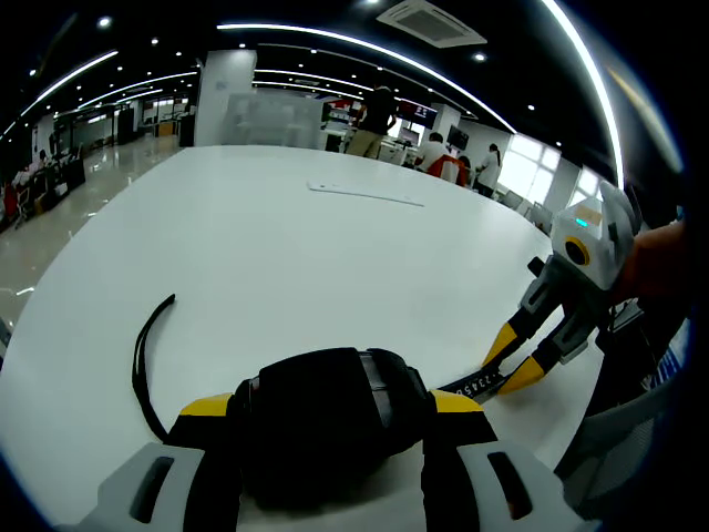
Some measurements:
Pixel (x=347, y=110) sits 475.3 centimetres from the camera.
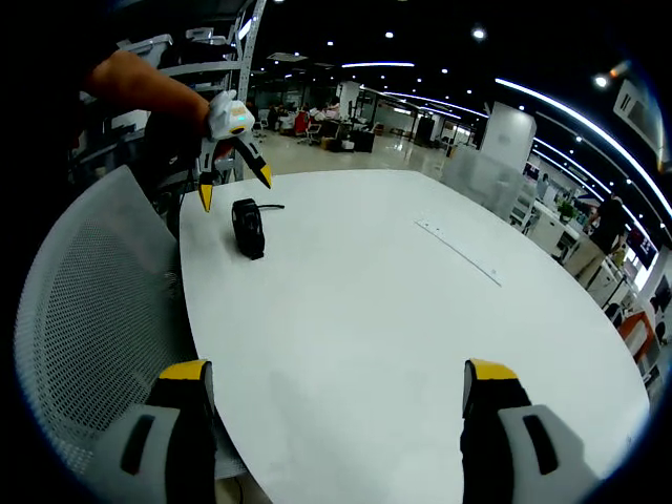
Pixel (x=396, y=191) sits 78.3 centimetres from the camera.
